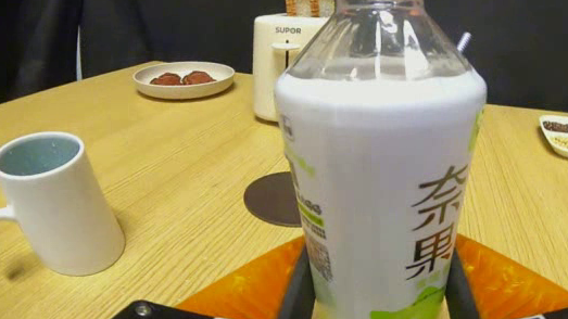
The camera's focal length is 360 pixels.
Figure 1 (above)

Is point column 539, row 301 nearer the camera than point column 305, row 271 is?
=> Yes
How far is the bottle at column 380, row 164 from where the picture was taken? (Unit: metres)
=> 0.080
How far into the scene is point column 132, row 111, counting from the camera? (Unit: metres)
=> 0.484
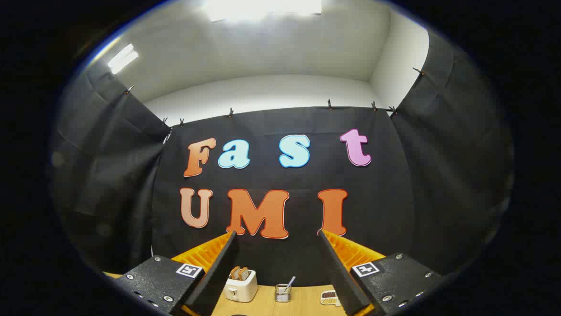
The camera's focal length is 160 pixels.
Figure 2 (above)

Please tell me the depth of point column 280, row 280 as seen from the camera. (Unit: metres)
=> 0.532
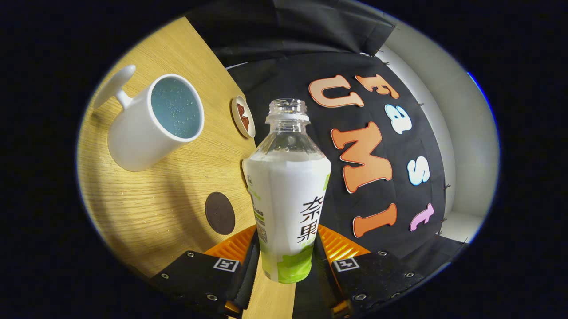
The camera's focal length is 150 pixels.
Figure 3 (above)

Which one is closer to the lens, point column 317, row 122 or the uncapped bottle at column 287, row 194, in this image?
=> uncapped bottle at column 287, row 194
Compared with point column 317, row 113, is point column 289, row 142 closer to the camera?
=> Yes
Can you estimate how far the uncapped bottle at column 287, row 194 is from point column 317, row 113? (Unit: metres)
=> 0.669
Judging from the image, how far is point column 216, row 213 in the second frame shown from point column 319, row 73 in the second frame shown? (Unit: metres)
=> 2.308
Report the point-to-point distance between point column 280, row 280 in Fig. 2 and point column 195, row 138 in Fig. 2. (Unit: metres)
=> 1.206
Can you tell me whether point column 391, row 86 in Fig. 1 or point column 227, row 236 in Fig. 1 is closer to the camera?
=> point column 391, row 86 in Fig. 1
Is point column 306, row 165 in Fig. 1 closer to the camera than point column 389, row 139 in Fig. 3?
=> Yes
